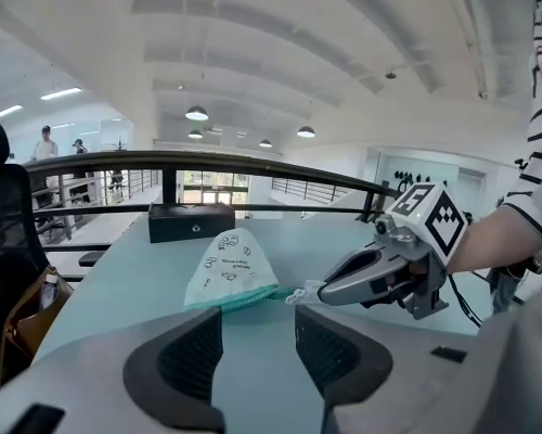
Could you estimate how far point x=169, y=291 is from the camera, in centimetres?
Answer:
23.1 centimetres
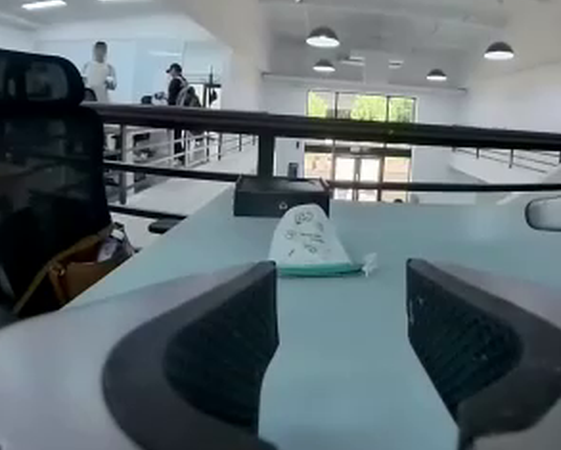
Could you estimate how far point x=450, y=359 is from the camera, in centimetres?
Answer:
7.7 centimetres
